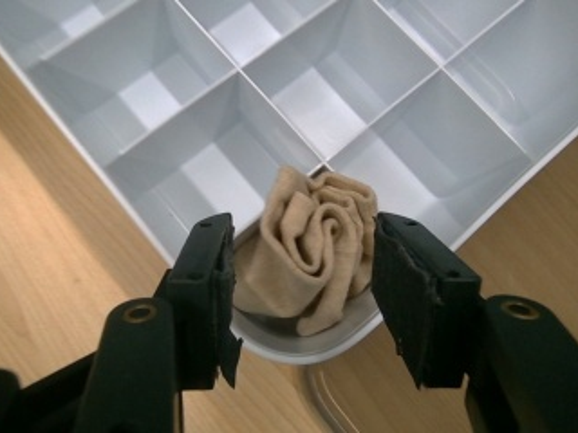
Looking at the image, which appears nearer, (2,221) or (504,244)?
(2,221)

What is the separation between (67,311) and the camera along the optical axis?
0.691ft

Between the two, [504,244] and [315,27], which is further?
[504,244]

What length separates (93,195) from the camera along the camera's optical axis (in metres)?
0.224

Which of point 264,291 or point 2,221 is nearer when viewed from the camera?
point 264,291

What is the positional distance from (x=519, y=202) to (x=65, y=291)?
0.272m

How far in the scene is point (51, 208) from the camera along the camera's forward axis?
0.221 metres

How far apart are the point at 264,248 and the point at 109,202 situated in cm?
11.9

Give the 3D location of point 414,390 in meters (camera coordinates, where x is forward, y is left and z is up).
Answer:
(0.219, -0.069, -0.096)

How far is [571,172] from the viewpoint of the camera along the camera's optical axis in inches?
9.99

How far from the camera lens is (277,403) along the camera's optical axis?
0.695 feet

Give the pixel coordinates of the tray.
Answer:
(69,116)

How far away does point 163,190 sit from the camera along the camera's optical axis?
0.739 feet

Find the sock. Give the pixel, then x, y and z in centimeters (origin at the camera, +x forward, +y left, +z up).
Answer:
(313, 248), at (15.7, -0.9, -1.3)

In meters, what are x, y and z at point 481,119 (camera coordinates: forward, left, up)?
(0.199, -0.095, 0.048)

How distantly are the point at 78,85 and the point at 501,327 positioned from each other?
22.5 centimetres

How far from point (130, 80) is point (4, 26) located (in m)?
0.069

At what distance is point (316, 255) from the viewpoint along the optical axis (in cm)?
15.5

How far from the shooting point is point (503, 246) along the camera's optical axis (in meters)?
0.240
